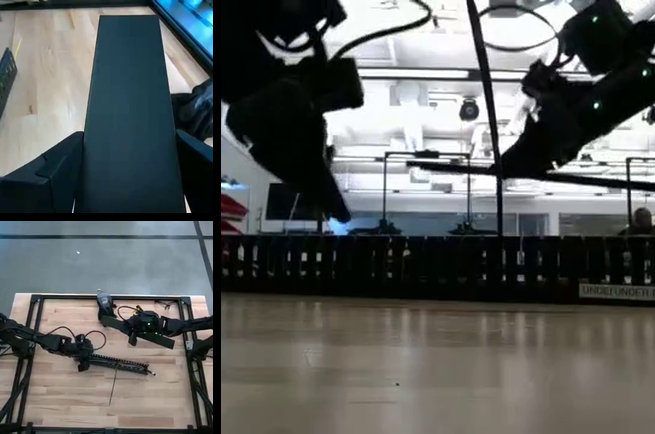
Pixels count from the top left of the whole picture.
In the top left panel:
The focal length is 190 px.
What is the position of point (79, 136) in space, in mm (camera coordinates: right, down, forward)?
(-13, 15, 94)

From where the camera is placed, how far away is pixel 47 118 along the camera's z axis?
10.94 inches

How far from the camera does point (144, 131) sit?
0.316 feet

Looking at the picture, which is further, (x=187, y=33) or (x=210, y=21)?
(x=210, y=21)

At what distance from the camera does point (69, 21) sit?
0.464 meters

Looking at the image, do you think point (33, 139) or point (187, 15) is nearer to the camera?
point (33, 139)

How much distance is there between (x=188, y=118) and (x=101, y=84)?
0.576 feet

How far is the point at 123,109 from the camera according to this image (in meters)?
0.104

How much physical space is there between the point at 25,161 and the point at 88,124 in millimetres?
171

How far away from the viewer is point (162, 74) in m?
0.115

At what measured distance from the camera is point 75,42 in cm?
40.7

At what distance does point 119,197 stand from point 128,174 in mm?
10

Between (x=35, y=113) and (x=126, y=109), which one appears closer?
(x=126, y=109)

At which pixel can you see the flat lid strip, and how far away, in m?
(129, 101), 0.106 m

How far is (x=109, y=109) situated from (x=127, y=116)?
10mm

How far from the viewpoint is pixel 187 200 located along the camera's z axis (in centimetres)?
8.3

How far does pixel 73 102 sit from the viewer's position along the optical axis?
301mm

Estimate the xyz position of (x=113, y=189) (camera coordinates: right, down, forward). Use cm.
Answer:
(0.3, 3.7, 8.4)
